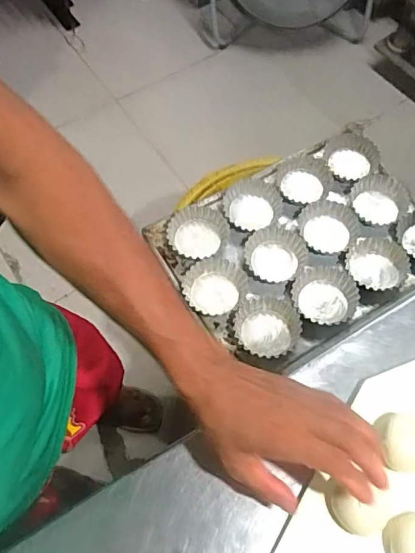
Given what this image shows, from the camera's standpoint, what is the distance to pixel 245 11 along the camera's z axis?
1.733m

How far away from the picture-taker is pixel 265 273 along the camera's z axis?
79.8 cm

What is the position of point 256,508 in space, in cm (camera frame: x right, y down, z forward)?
(4.5, 20.4, 41.7)

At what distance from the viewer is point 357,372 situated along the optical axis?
0.475 meters

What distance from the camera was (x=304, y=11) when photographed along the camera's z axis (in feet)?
5.293

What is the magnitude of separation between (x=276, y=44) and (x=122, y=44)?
1.855 feet

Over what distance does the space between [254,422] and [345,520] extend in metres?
0.124

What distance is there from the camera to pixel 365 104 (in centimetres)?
184.1

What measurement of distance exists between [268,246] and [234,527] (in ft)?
1.537

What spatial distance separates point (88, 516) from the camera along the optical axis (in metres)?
0.417

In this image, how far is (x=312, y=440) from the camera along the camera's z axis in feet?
1.191

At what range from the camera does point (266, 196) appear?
817mm

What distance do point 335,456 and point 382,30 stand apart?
6.108 feet

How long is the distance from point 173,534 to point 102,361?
28.2 centimetres

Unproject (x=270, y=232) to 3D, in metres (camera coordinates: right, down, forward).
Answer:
(0.108, -0.071, 0.786)

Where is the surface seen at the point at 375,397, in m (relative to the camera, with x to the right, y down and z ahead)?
(0.165, 0.117, 0.457)

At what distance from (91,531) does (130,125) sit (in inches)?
59.46

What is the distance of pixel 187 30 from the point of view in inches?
72.40
